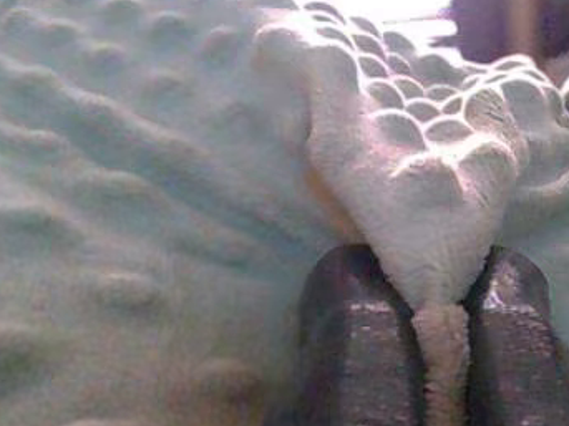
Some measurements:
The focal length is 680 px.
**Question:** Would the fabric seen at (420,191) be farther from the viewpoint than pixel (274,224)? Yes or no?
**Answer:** no

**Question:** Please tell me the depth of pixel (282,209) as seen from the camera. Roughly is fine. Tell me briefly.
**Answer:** It's 4 inches away.

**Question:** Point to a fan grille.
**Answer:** I can't answer that: there isn't a fan grille in the photo.

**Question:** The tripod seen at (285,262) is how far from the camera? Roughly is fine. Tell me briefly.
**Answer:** There isn't a tripod in this view.

